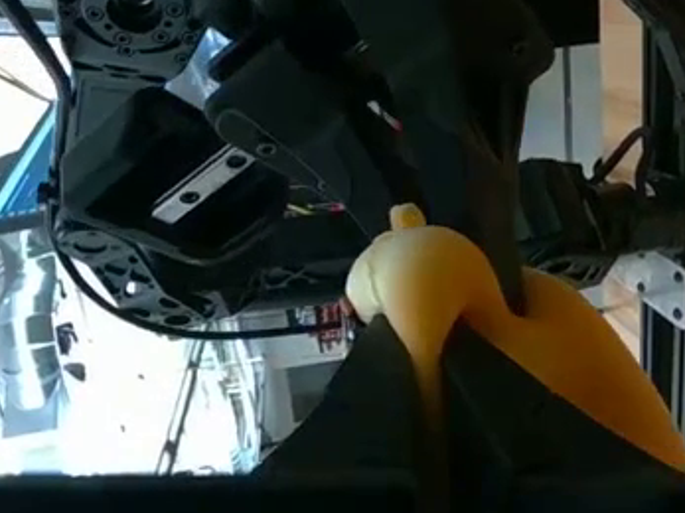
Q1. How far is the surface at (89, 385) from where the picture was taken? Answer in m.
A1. About 4.117 metres.

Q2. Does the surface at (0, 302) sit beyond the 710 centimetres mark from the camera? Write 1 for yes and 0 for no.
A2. 0

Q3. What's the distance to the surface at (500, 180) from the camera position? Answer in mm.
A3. Roughly 135 millimetres.

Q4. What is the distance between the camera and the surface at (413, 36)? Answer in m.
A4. Depth: 0.133 metres.

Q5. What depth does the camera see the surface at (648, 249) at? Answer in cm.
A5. 46.9 centimetres.

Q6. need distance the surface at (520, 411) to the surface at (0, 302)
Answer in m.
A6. Close to 4.109 metres.

